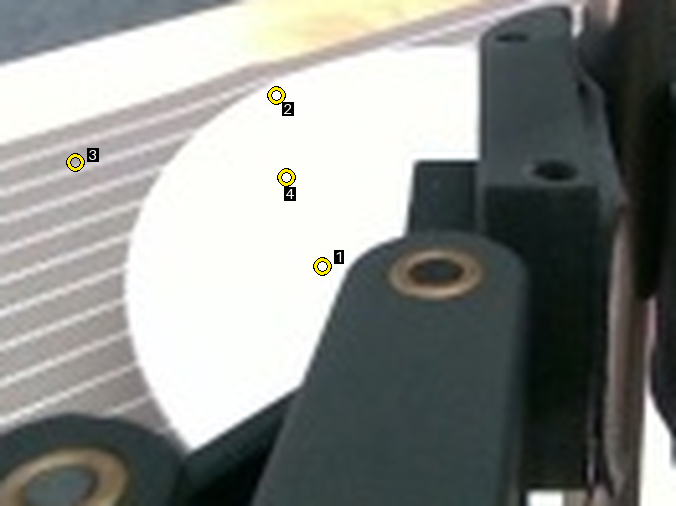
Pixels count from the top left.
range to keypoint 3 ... 16.6 in
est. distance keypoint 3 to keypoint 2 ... 3.1 in
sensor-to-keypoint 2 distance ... 15.6 in
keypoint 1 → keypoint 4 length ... 1.2 in
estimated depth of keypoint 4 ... 15.1 in
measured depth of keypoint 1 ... 15.0 in
